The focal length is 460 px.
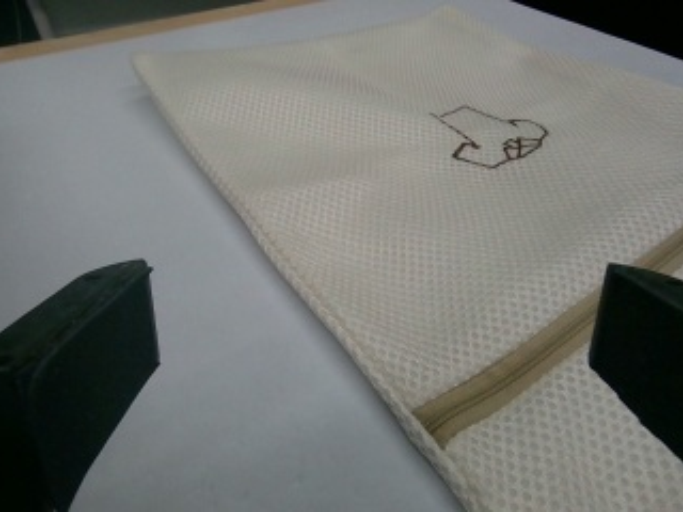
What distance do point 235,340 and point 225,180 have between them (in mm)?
102

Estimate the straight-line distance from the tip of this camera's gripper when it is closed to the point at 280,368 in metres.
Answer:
0.08

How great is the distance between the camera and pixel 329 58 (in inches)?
14.34

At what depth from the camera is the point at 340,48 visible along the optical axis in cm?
37.5

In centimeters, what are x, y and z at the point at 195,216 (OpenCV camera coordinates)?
(-7.4, -2.0, 23.3)

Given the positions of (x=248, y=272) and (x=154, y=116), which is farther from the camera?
(x=154, y=116)

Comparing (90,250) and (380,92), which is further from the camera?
(380,92)

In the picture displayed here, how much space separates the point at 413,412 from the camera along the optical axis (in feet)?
0.54

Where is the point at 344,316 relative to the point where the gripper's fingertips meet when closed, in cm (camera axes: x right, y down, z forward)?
(-0.5, 1.8, 8.0)

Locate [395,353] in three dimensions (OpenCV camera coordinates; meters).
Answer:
(0.021, 0.038, 0.181)

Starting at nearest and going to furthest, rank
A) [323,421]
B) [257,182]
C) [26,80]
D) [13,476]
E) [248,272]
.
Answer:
[13,476] < [323,421] < [248,272] < [257,182] < [26,80]

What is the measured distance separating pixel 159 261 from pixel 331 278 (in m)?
0.08

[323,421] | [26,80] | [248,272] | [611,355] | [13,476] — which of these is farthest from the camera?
[26,80]

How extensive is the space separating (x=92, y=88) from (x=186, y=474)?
287mm

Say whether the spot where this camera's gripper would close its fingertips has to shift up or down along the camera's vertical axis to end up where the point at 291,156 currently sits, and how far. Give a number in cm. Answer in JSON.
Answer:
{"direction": "up", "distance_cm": 6.5}

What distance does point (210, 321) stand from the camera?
0.19m

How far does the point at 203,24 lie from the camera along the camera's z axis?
16.41 inches

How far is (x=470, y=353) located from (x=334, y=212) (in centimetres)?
9.8

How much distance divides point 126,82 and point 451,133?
23.3 cm

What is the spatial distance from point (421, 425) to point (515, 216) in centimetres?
12.6

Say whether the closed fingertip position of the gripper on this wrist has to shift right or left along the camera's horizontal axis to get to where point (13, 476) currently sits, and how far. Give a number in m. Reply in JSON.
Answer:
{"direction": "left", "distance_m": 0.050}

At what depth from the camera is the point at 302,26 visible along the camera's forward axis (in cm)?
42.5

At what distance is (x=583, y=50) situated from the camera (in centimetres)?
41.2

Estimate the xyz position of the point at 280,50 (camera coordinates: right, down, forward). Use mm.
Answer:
(-48, -161, 360)

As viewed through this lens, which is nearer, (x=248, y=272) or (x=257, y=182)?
(x=248, y=272)

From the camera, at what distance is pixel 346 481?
0.15 metres

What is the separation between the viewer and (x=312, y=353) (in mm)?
181
